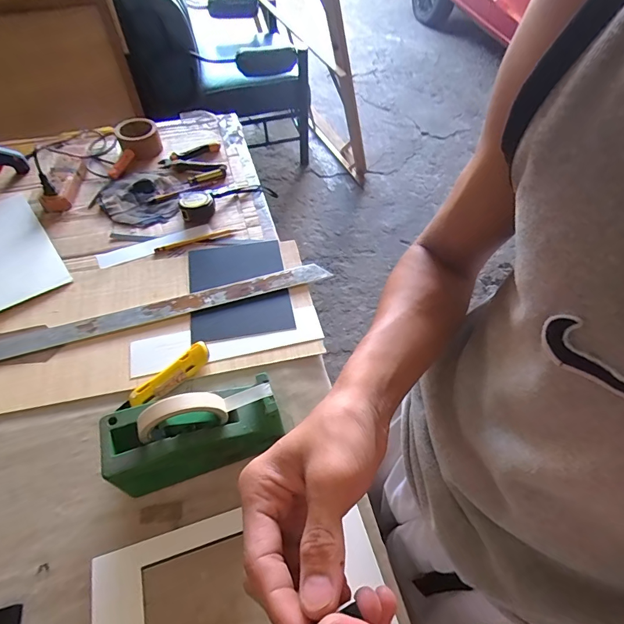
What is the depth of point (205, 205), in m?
0.789
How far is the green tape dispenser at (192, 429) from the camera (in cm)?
46.6
